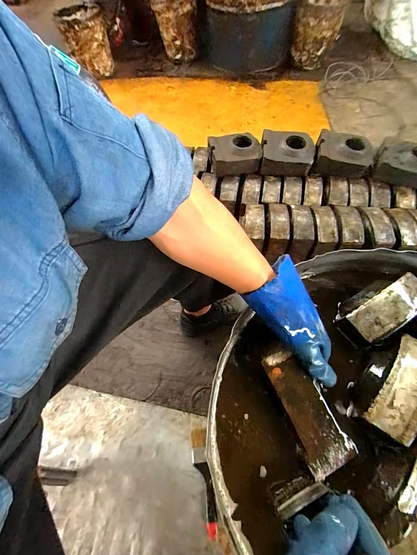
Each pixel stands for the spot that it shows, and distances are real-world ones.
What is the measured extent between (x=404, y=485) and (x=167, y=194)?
441 mm

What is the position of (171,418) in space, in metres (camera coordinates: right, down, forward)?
(-0.099, 0.383, 0.698)

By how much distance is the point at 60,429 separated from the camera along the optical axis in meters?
0.707

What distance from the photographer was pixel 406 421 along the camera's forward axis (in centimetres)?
34.8

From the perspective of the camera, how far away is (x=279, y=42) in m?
1.731

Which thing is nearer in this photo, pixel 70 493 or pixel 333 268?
pixel 333 268

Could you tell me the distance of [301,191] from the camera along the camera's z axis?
0.937 meters

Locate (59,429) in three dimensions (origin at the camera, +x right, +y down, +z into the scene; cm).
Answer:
(-40.8, 41.7, 70.7)

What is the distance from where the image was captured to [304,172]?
945mm

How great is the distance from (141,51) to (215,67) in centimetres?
86.1

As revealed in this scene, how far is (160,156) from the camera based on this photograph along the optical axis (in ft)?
0.817

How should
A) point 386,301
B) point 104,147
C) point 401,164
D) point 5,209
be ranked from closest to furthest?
point 5,209 → point 104,147 → point 386,301 → point 401,164

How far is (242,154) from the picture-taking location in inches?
37.59

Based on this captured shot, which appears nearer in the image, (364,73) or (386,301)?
(386,301)

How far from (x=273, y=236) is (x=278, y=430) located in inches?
22.96

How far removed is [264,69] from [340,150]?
1.336 m

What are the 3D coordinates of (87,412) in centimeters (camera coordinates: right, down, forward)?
(-33.9, 37.7, 72.2)

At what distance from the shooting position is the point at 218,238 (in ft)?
1.061

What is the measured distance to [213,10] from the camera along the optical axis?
168.0 centimetres

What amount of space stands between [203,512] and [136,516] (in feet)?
0.516

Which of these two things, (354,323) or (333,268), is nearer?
(354,323)

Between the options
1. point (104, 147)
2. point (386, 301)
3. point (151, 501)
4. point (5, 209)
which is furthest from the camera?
point (151, 501)

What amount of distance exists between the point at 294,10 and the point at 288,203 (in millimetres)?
1448
